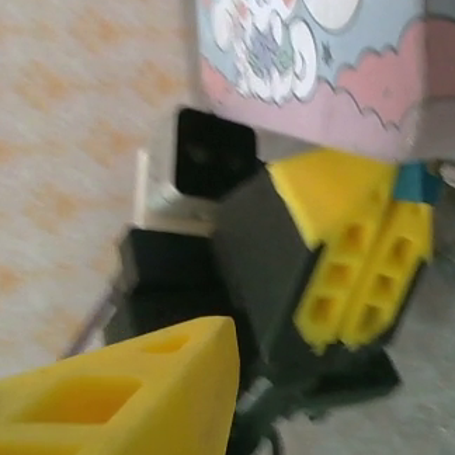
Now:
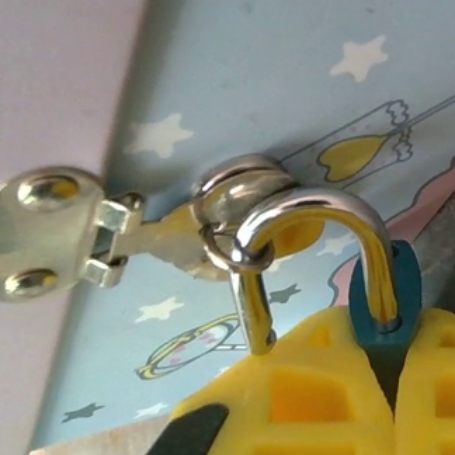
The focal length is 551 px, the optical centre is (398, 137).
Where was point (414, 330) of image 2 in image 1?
on the gripper
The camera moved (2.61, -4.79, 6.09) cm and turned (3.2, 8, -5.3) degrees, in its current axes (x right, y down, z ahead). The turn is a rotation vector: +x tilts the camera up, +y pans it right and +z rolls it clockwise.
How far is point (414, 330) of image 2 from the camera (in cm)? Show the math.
Match in image 1: it moves with the camera, so can't triangulate
Depth ≈ 8.2 cm
